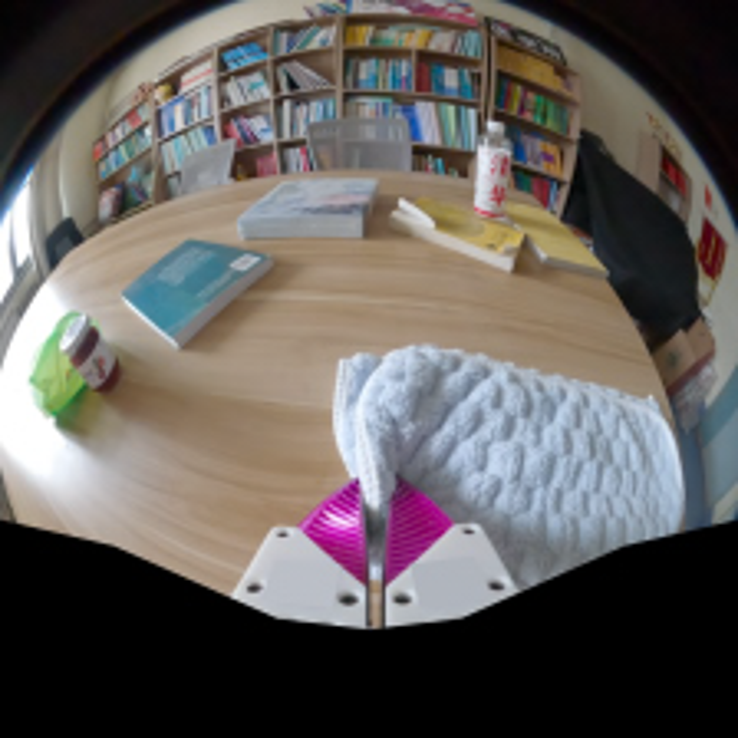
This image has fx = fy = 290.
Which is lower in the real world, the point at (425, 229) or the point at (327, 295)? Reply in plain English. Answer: The point at (327, 295) is lower.
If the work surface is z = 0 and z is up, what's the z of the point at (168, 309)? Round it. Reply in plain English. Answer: It's 0.02 meters up.
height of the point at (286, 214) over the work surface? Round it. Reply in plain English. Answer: Its height is 0.04 meters.
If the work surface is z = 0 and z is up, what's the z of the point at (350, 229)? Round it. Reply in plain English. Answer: Its height is 0.02 meters.
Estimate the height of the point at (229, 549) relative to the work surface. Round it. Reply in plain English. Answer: Its height is 0.00 meters.
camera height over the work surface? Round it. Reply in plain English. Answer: The camera is at 0.21 meters.
